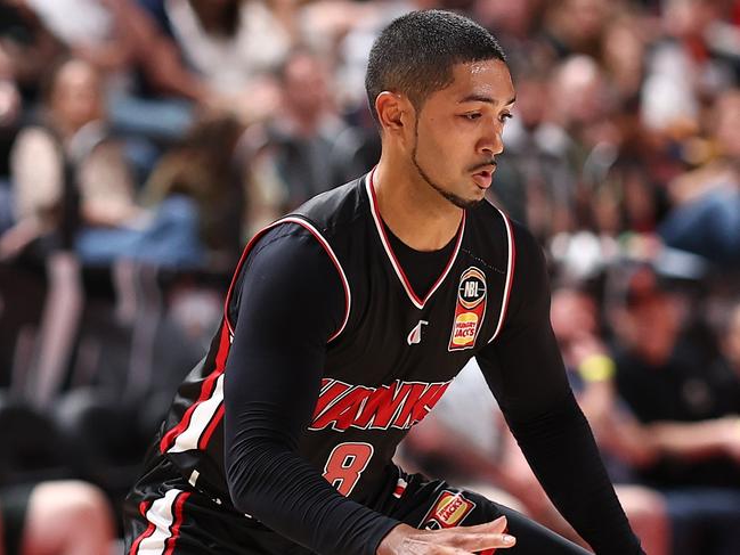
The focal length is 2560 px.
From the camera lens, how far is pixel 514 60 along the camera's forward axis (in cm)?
1534

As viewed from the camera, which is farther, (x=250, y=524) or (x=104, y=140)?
(x=104, y=140)

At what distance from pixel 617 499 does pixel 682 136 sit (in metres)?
12.1

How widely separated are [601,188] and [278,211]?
9.93 feet

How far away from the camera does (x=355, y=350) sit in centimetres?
498

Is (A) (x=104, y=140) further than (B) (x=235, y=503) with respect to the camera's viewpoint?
Yes

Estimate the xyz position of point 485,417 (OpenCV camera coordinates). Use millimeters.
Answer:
(464, 565, 10328)

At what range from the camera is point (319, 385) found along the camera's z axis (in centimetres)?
462

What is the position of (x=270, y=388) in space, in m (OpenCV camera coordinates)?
(-0.17, 0.19, 4.44)

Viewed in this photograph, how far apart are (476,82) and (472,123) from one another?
0.26 ft

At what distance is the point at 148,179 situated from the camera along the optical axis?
1242cm

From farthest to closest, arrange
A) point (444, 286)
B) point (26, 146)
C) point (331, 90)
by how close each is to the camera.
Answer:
point (331, 90) > point (26, 146) > point (444, 286)

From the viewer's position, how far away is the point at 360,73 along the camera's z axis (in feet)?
49.8

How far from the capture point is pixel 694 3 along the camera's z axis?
18719 mm

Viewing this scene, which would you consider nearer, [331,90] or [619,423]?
[619,423]

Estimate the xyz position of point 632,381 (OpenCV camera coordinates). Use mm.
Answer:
(1208, 478, 11797)

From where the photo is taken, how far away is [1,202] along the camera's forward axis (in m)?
10.6

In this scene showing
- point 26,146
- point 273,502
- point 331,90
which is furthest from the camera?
point 331,90

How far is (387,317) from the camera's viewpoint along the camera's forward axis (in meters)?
5.02

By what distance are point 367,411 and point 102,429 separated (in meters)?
4.90

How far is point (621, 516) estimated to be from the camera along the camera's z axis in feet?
17.9

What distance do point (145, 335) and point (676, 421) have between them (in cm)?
280

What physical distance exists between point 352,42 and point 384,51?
10441 millimetres
